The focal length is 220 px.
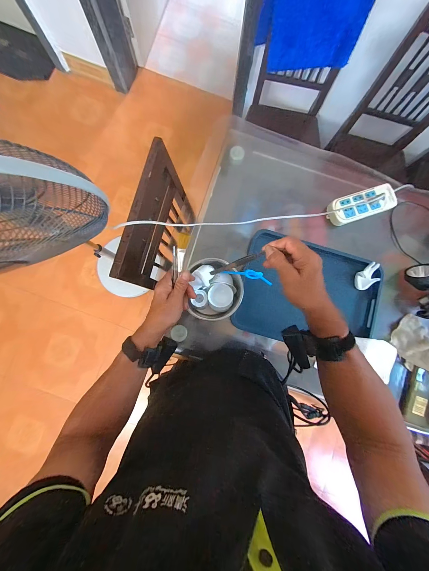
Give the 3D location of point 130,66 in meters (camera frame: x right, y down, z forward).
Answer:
(-0.550, -1.439, 1.429)

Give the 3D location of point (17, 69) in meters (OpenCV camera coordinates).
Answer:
(-1.283, -1.409, 1.420)

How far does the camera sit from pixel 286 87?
1102mm

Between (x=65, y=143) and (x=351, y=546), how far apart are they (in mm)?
1910

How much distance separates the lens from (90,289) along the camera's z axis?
135.7cm

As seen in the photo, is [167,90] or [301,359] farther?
[167,90]

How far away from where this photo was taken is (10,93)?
141.3cm

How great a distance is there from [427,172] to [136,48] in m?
1.909

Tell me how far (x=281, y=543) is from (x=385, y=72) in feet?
4.784

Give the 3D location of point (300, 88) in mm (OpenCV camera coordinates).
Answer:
(423, -968, 1066)

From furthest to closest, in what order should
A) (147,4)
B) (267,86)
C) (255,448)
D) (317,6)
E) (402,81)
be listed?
1. (147,4)
2. (267,86)
3. (402,81)
4. (317,6)
5. (255,448)

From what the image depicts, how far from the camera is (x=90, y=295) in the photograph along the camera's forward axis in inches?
53.25

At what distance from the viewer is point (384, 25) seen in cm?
84.5

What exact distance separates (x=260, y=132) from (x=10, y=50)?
6.216 feet

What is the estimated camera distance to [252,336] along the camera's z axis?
793mm

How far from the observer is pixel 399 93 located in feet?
2.984

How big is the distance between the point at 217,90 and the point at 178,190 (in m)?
1.655

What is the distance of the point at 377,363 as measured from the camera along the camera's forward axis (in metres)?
0.606

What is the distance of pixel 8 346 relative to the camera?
1321 mm

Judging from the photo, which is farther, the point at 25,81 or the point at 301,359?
the point at 25,81

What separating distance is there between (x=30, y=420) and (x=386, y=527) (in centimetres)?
167.6

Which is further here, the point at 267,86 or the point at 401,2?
the point at 267,86

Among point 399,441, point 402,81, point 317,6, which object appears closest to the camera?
point 399,441
